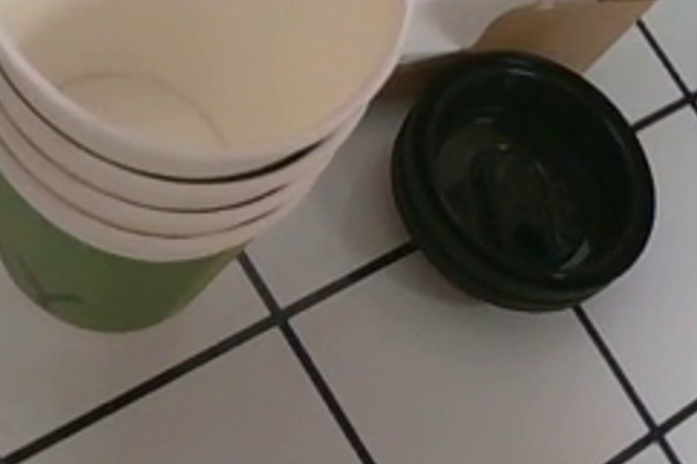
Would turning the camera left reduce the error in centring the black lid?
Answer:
No
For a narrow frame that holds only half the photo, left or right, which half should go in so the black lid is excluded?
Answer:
Left
